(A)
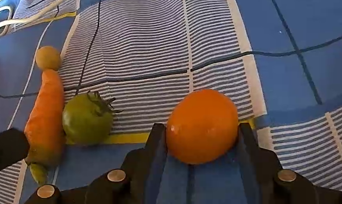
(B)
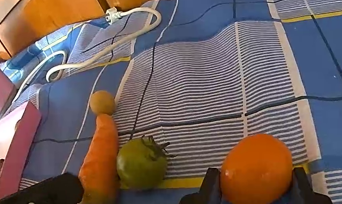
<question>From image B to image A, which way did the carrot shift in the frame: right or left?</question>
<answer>left</answer>
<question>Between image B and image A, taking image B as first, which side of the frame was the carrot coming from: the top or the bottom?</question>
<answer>the bottom</answer>
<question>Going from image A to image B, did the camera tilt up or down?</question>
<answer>up</answer>
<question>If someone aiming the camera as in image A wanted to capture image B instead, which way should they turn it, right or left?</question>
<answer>left</answer>
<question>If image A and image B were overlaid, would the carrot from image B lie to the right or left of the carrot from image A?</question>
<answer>right</answer>
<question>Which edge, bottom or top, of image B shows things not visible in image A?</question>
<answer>top</answer>
